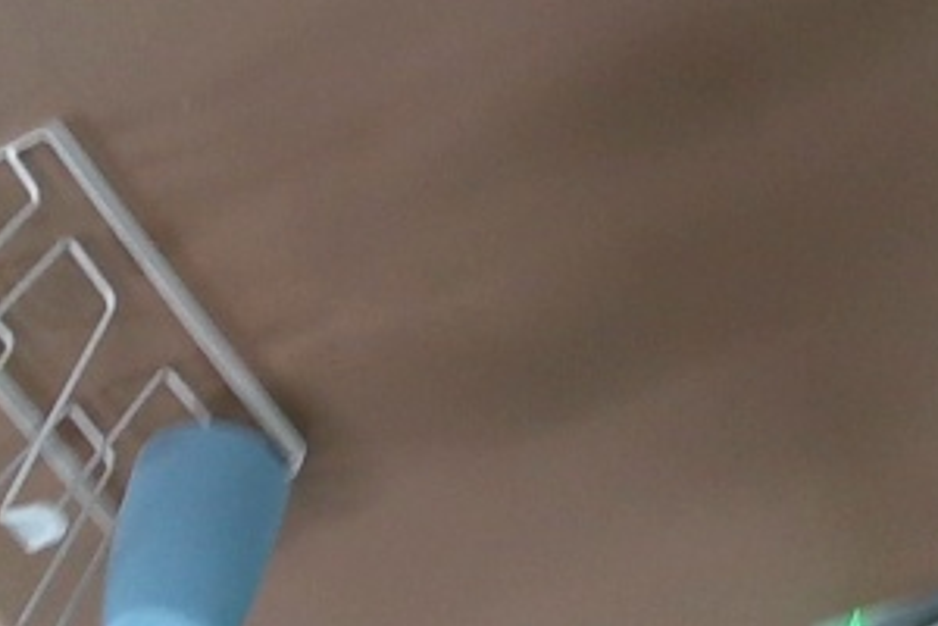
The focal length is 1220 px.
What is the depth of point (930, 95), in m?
0.500
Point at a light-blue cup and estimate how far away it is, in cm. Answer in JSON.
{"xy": [207, 480], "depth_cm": 56.5}
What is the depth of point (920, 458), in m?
0.597
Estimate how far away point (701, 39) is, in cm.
49.5
